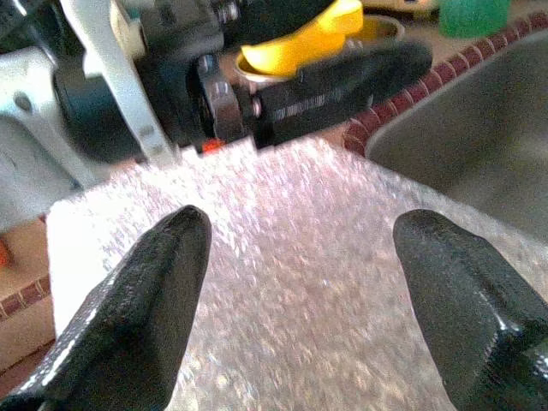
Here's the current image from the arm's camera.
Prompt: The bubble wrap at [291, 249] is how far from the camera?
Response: 0.159 metres

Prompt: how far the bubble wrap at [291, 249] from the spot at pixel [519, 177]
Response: 0.349 metres

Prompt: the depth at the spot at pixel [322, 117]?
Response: 0.131 metres

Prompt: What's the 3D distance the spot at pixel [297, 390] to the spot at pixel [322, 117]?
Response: 0.096 metres

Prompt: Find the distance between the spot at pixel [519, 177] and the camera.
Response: 0.379 metres

